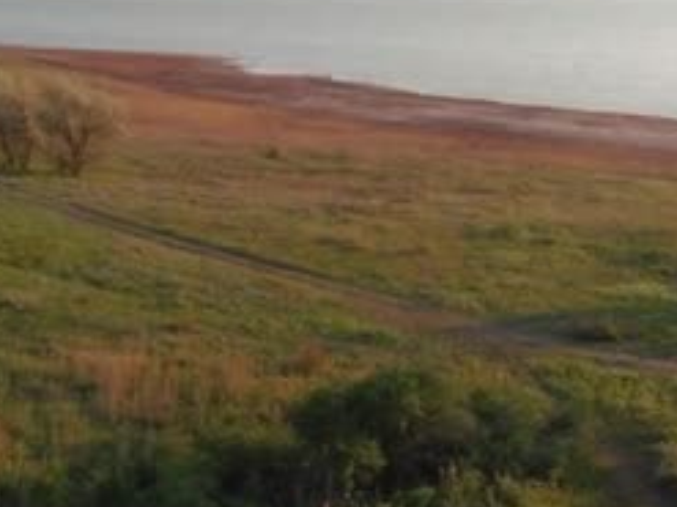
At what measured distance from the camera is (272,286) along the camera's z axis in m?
23.0

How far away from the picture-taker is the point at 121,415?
50.1 ft

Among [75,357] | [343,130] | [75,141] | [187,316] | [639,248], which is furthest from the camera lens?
[343,130]

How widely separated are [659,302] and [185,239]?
9615 mm

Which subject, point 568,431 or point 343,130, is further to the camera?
point 343,130

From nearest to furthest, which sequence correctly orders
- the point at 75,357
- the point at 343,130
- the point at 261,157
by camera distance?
the point at 75,357 → the point at 261,157 → the point at 343,130

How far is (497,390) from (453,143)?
3898 cm

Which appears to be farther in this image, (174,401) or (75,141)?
(75,141)

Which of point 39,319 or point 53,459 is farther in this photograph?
point 39,319

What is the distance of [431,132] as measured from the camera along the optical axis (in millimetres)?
57184

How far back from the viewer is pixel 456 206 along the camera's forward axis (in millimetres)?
32642

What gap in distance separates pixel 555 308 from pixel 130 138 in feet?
82.9

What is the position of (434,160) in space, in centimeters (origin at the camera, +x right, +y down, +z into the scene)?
(317, -308, 4352)

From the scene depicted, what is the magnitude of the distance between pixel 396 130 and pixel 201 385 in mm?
42406

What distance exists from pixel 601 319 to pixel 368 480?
931cm

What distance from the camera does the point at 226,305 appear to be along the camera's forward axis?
2141cm

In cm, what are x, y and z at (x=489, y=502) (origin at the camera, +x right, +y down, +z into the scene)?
(147, 243, 1283)

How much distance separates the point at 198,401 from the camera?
51.1 feet

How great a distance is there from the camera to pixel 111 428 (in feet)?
48.5

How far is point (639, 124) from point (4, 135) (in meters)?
36.7

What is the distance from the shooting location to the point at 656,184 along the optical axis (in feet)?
125

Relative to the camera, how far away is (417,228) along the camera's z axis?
95.1 ft

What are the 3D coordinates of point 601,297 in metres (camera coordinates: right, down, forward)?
(4.64, 0.77, 23.21)
